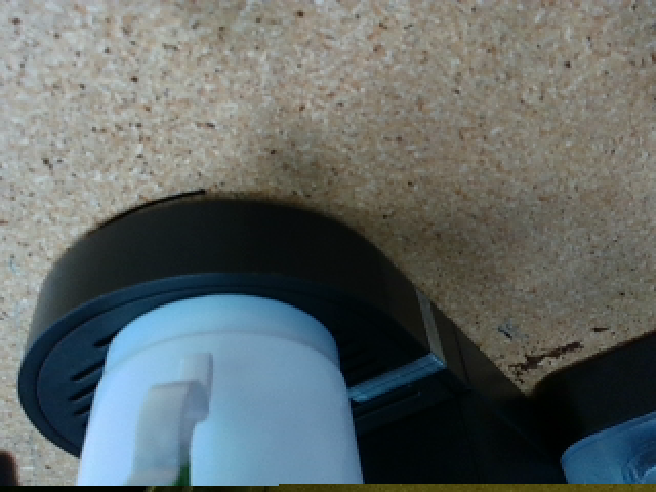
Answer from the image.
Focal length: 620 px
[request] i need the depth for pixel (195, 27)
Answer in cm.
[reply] 13.7
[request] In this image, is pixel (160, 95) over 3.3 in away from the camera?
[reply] Yes.
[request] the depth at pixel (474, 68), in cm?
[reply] 15.3
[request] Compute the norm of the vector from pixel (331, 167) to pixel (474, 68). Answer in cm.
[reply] 4.5
